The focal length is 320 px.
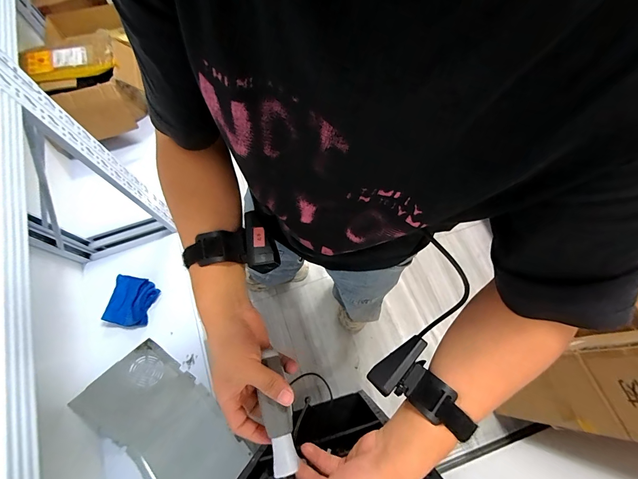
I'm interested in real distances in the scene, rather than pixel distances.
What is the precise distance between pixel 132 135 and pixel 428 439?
5.110 feet

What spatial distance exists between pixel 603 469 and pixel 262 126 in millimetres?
1071

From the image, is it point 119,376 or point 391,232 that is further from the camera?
point 119,376

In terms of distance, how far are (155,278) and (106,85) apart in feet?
2.597

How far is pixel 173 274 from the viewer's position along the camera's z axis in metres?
1.261

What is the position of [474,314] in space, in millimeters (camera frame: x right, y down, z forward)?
(155, 75, 318)

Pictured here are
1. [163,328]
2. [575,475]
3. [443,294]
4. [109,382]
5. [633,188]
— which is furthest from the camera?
[443,294]

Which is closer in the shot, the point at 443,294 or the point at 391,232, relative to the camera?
the point at 391,232

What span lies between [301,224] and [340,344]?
1.068 meters

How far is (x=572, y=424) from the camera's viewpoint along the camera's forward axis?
818 mm

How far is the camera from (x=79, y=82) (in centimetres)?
125.8

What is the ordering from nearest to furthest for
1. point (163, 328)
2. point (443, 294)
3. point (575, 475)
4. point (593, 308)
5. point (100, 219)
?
point (593, 308)
point (575, 475)
point (163, 328)
point (443, 294)
point (100, 219)

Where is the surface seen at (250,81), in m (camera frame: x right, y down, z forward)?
(-0.051, -0.118, 0.238)

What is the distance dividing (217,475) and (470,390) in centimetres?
121.2

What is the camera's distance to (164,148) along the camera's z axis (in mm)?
345

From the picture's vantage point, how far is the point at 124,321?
114.6 cm

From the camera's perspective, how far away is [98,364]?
1111 mm

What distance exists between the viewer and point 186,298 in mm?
1263

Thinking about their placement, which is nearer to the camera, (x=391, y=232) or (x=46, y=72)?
(x=391, y=232)

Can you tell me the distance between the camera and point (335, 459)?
0.331 m

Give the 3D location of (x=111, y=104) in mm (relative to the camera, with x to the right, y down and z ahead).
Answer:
(-834, -544, 1278)

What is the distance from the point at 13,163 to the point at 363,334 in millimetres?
1174

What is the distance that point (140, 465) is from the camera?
1057mm
